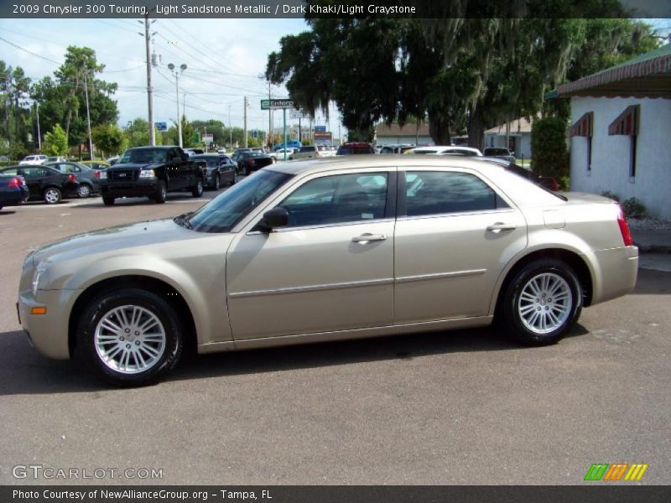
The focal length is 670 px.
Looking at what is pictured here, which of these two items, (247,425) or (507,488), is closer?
(507,488)

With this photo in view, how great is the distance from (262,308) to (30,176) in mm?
20901

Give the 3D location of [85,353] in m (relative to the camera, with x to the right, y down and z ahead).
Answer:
(-1.82, 0.74, 4.84)

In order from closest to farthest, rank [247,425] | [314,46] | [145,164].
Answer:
[247,425] → [145,164] → [314,46]

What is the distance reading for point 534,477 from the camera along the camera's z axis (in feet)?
11.8

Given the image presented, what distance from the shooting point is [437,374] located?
16.9 feet

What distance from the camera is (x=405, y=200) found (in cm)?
545

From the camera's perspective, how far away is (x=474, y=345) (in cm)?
582

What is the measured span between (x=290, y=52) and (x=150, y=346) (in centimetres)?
3239

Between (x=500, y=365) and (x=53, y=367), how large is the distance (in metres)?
3.62

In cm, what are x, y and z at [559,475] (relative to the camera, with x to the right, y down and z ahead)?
(121, 121, 360)

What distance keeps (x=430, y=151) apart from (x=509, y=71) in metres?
12.9

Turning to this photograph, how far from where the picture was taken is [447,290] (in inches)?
213

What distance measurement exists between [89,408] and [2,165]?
222ft

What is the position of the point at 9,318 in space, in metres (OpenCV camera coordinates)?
(-3.44, 0.70, 7.02)

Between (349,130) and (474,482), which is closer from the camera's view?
(474,482)

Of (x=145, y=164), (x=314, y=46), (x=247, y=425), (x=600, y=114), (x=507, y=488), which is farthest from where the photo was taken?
(x=314, y=46)

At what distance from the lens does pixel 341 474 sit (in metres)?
3.66

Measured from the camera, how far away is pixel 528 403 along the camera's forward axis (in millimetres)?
4551

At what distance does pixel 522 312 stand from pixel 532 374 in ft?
2.26

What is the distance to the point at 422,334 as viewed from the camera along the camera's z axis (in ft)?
20.5

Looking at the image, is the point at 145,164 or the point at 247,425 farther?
the point at 145,164

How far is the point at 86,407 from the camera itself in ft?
15.1
